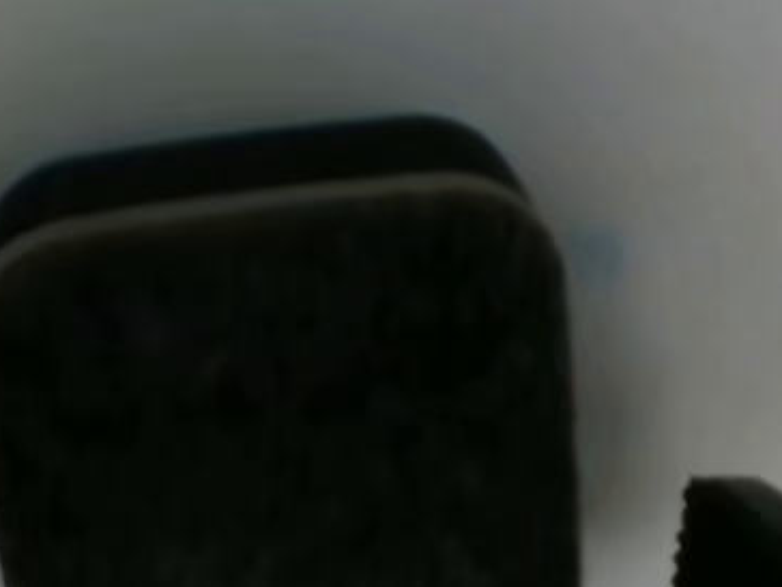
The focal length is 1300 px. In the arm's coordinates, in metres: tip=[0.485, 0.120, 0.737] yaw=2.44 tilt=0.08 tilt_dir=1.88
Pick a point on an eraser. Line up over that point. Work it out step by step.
Eraser: at (278, 437)
Spot straight below the gripper: (256, 530)
Gap right in the picture ≈ 0.001 m
Gap up in the picture ≈ 0.016 m
Picture right, in the arm's axes = (cos(yaw), sin(yaw)) = (cos(2.44), sin(2.44)) = (-0.764, 0.645)
Picture up, in the arm's axes = (-sin(yaw), cos(yaw)) = (-0.645, -0.764)
Move = gap right × picture right + gap up × picture up = 0.001 × (-0.764, 0.645) + 0.016 × (-0.645, -0.764) = (-0.011, -0.012) m
Goal = tip + move = (0.485, 0.120) + (-0.011, -0.012) = (0.474, 0.108) m
Distance to move = √((-0.011)² + (-0.012)²) = 0.016 m
Lined up before moving (within 0.02 m)? 0.016 < 0.02, so yes
